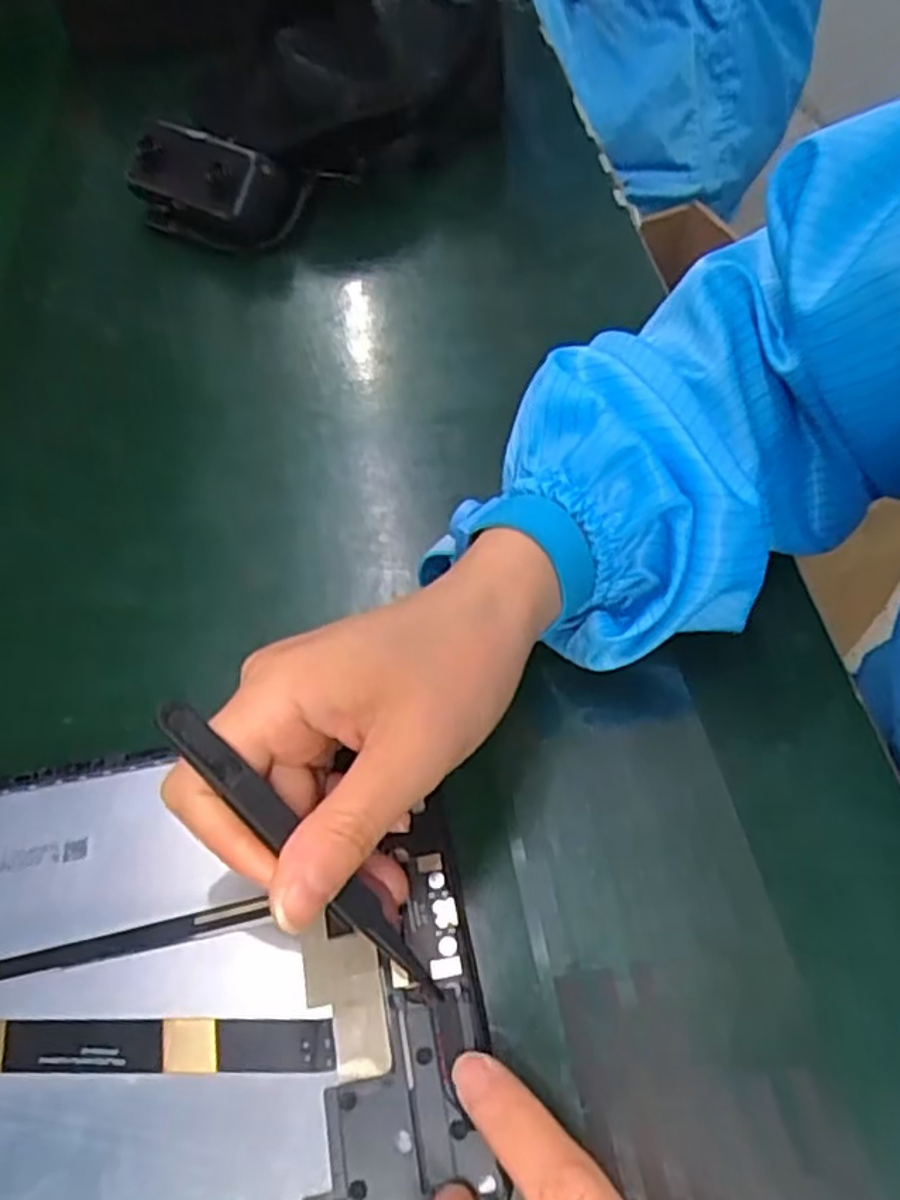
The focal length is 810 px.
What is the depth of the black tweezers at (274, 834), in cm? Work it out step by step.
Edges: (162, 708), (443, 996)
Physical size across the line of sight: about 11.1 cm
Size in the image = sqrt((443 - 162)^2 + (996 - 708)^2) = 402 px
Distance from the camera = focal length * physical size / size in the image = 810 * 11.1 / 402 = 22.4 cm
